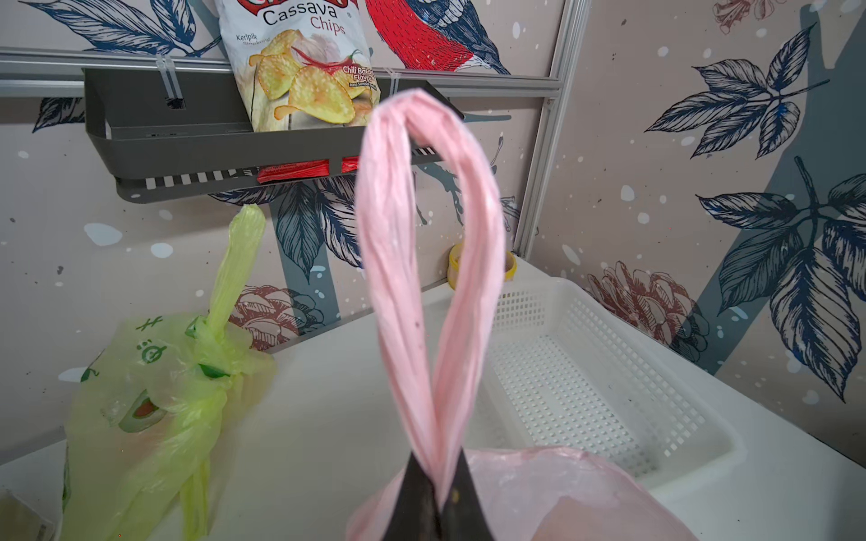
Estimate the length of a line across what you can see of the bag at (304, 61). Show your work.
Real size ~ 15.4 cm
Edge pixels: (231, 66), (369, 58)
Size in pixels = sqrt((369 - 231)**2 + (66 - 58)**2) = 138 px
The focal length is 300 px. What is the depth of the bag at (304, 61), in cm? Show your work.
Depth = focal length * real size / size in pixels = 300 * 15.4 / 138 = 33.5 cm
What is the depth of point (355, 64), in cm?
37.4
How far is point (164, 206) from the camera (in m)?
0.424
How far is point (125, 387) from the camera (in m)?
0.296
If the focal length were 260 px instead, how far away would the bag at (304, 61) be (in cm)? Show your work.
Depth = focal length * real size / size in pixels = 260 * 15.4 / 138 = 29.0 cm
